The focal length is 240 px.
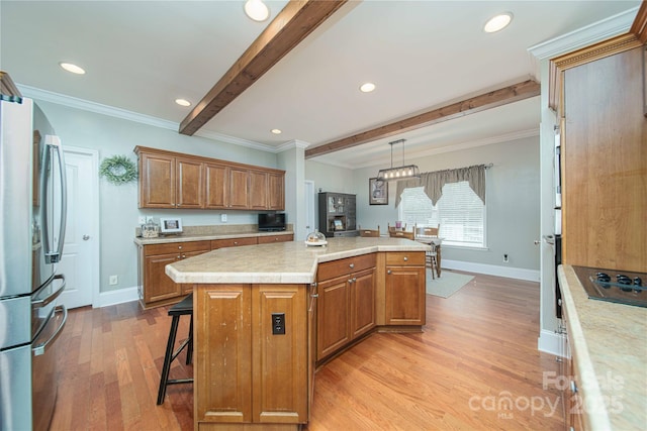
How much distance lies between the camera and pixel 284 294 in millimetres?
1295

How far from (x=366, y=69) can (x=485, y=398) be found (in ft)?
9.26

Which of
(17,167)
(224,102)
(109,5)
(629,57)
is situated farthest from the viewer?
(224,102)

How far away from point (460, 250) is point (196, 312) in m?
5.28

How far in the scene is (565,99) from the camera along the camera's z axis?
147 centimetres

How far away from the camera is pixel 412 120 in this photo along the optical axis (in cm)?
350

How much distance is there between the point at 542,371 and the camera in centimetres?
181

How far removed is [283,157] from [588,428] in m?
4.88

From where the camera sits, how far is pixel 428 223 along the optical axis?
18.3 feet

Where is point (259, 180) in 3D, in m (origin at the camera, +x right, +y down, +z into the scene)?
(-1.19, -0.66, 4.39)

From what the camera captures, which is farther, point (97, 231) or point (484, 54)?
point (97, 231)

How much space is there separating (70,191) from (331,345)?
145 inches

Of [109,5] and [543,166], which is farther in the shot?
[543,166]

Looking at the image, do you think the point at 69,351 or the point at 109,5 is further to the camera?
the point at 69,351

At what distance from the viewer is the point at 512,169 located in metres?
4.43

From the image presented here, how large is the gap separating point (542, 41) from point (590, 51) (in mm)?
777

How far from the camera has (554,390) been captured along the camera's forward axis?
1649 millimetres

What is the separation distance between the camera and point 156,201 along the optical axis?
10.8 feet

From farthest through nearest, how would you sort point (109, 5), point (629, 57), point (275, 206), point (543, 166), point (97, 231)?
point (275, 206) > point (97, 231) > point (543, 166) > point (109, 5) > point (629, 57)

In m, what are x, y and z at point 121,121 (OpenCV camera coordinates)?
(-2.81, -1.31, 3.30)

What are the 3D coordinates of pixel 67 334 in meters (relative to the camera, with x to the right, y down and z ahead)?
(-2.60, 1.21, 2.40)

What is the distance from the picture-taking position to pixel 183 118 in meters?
3.51

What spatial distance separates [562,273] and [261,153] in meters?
4.65
